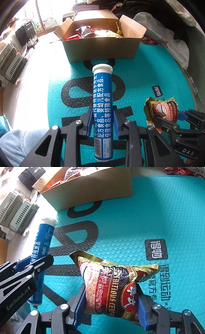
> How far from the camera would you say the small black square logo @ 156,249 is, in inches?
about 6.4 inches
> Guess how far the cereal packet @ 113,285 is from the lens. I need it in inches.
about 3.4 inches
> Taking 0.79 inches as the threshold, is the surface at 190,325 beyond it from the camera?
yes
